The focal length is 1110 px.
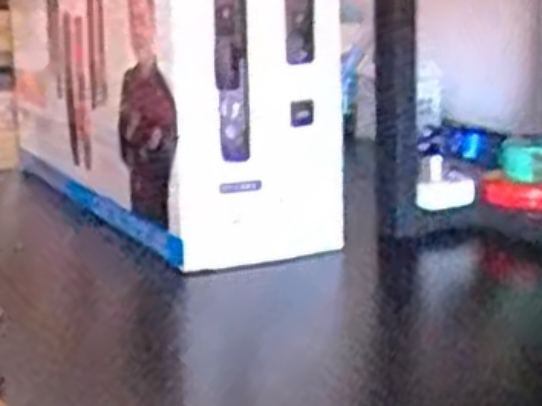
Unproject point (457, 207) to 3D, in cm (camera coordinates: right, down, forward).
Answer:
(15.7, 0.4, 93.0)

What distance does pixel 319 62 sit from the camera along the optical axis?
83.5 cm

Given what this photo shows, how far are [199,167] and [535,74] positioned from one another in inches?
14.87

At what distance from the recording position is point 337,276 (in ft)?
2.987

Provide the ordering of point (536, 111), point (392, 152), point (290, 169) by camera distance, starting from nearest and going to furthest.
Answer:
1. point (290, 169)
2. point (392, 152)
3. point (536, 111)

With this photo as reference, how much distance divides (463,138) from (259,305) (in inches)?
8.72

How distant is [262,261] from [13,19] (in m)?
0.520

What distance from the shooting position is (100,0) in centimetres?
91.9

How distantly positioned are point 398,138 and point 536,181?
0.401 feet

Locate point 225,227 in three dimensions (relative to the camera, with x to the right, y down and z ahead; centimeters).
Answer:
(-3.3, 1.8, 83.0)

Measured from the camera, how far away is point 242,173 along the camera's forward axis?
2.731 ft

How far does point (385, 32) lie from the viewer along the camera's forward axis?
3.038 feet

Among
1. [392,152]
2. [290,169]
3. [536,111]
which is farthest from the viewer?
[536,111]

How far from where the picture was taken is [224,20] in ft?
2.634

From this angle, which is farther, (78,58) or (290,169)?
(78,58)

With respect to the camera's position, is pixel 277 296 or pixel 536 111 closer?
pixel 277 296

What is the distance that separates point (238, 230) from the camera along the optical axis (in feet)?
2.727

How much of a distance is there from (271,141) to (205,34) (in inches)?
3.76

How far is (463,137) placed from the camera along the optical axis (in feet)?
3.045

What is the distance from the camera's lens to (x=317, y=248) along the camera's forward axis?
0.873m

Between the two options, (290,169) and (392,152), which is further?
(392,152)

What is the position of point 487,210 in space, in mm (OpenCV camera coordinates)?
(180, 6, 912)

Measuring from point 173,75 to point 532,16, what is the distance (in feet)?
1.213
